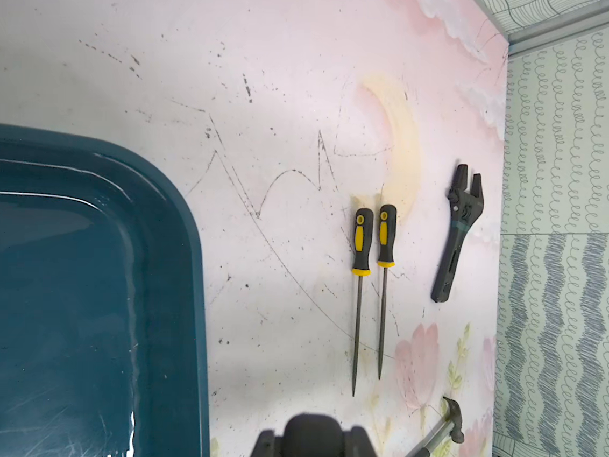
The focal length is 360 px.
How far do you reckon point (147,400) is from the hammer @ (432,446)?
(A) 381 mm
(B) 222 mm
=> (A)
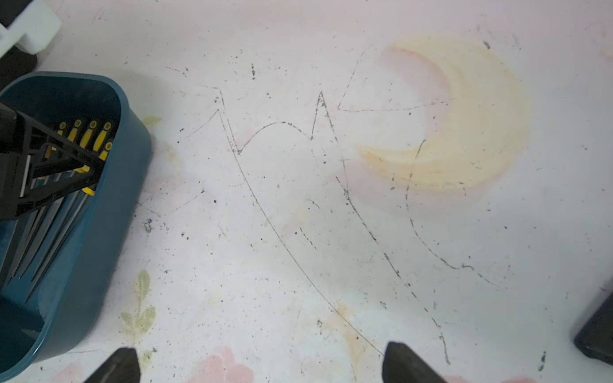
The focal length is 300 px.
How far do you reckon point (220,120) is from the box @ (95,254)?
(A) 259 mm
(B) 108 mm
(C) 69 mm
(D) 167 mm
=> (D)
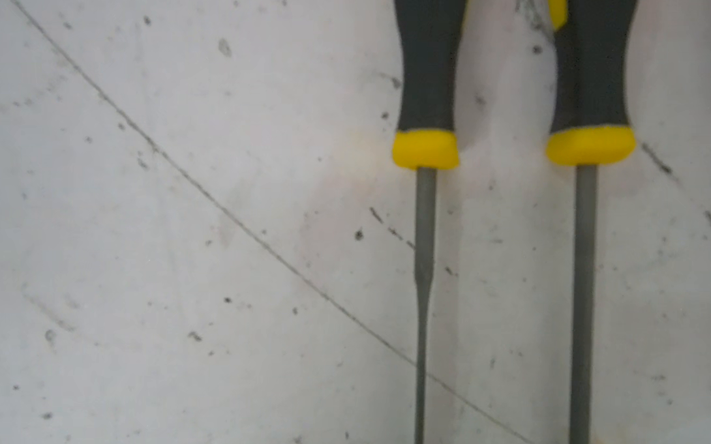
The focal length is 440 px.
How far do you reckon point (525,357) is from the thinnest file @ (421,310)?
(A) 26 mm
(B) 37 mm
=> (A)
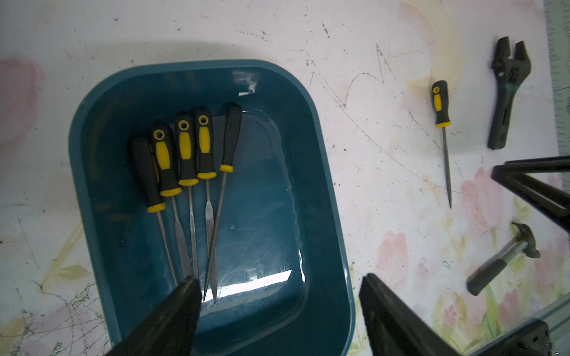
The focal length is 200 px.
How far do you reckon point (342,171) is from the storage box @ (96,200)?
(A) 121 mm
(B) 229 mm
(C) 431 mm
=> (B)
